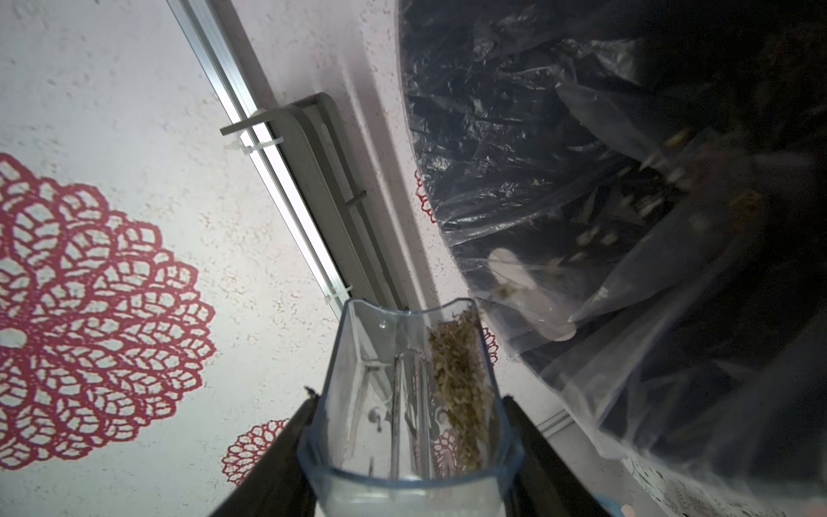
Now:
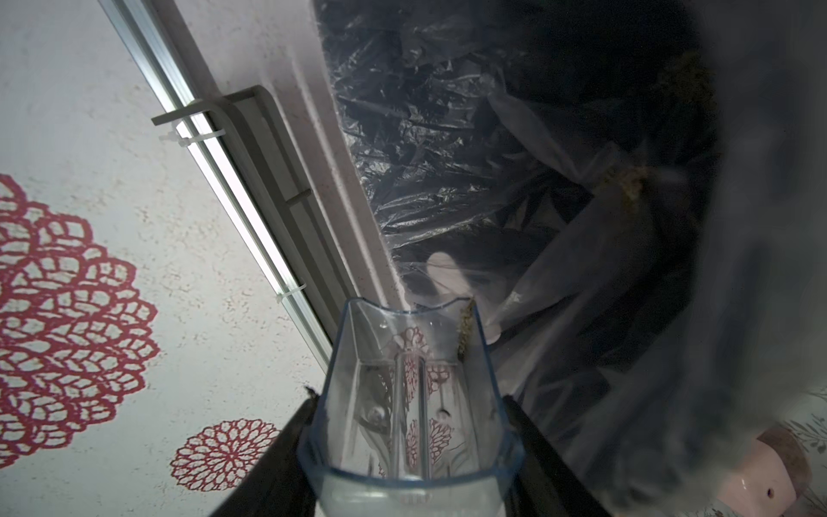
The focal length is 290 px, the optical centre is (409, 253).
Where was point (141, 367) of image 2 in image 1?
[199, 366]
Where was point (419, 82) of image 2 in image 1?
[485, 76]
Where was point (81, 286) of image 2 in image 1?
[151, 288]
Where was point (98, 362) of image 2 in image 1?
[163, 361]
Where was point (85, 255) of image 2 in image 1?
[155, 259]
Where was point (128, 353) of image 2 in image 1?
[188, 353]
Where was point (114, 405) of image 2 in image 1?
[175, 402]
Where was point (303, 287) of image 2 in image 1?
[349, 289]
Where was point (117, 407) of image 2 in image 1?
[177, 404]
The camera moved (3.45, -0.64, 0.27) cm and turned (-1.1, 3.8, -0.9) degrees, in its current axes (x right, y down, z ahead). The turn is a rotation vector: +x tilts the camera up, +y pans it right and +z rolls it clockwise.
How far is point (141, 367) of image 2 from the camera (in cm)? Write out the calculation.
Same point in image 1: (199, 366)
Lens distortion: small
Corrected for the turn = (199, 366) rotated by (1.1, -3.8, 0.9) degrees = (168, 362)
Shift in x = 168 - 141 = 27 px
Pixels from centre = 168 - 409 = -241 px
Depth = (focal length * move right - pixels from centre * move ahead) / shift = (290 * 3.45 - (-241) * 0.27) / 27 = (1000.5 - (-65.07)) / 27 = 1065.57 / 27 = 39.5 cm
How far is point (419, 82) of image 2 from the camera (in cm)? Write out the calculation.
Same point in image 1: (485, 76)
Lens distortion: small, but non-square pixels can throw off triangulation
Depth by eye ~ 20.3 cm
